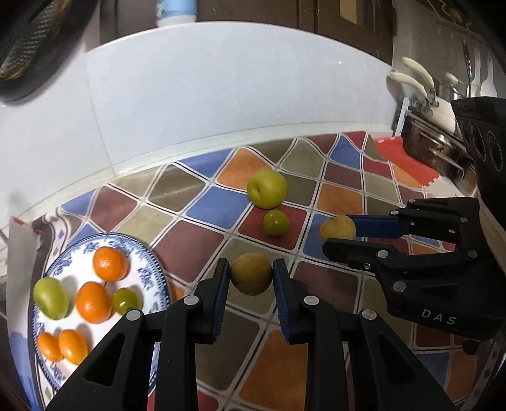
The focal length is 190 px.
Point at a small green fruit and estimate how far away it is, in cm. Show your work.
Location: (276, 223)
Endpoints: (262, 223), (289, 223)
Apparent size = 289 − 262 = 27 px
Physical size ≈ 2.9 cm
Depth = focal length × physical size ÷ apparent size = 190 × 2.9 ÷ 27 = 20.4 cm
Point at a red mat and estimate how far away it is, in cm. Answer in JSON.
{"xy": [402, 157], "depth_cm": 38.5}
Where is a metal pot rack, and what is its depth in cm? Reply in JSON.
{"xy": [401, 117], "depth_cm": 39.1}
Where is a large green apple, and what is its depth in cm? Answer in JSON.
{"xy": [267, 193], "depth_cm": 22.1}
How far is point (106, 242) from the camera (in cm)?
19.3
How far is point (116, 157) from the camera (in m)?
0.232
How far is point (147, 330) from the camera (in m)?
0.060
